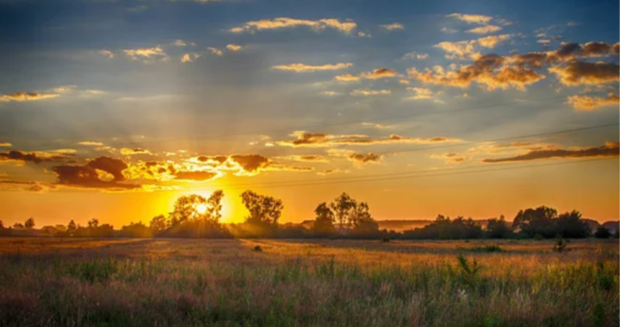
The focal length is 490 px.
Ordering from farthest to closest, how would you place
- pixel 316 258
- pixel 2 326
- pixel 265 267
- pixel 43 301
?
pixel 316 258 > pixel 265 267 > pixel 43 301 > pixel 2 326

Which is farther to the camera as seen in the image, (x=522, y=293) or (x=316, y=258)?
(x=316, y=258)

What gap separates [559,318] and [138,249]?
132 ft

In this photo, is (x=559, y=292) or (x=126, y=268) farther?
(x=126, y=268)

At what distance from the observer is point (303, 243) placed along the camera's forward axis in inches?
2874

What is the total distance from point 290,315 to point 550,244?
60759mm

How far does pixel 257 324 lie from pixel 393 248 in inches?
1812

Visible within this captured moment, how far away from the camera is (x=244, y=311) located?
11750 millimetres

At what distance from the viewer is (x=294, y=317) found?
11.4 m

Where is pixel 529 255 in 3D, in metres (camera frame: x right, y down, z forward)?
(16.10, 6.74, 36.16)

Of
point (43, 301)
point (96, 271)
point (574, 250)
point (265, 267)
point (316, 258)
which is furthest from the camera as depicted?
point (574, 250)

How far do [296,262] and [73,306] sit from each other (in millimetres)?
14619

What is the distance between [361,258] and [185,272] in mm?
15064

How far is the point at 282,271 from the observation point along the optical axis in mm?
18781

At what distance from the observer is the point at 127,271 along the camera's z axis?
18281mm

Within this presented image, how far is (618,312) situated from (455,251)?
33.7 metres

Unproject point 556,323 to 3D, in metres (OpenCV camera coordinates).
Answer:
(5.76, 3.75, 11.49)

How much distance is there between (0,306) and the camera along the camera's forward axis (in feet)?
36.7

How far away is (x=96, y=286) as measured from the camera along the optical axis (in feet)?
47.1

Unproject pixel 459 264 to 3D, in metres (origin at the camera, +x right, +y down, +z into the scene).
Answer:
(6.02, 4.08, 19.83)

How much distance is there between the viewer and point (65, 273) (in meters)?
17.8

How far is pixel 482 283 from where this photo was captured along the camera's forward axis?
56.0ft

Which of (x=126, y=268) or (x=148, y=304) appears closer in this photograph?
(x=148, y=304)
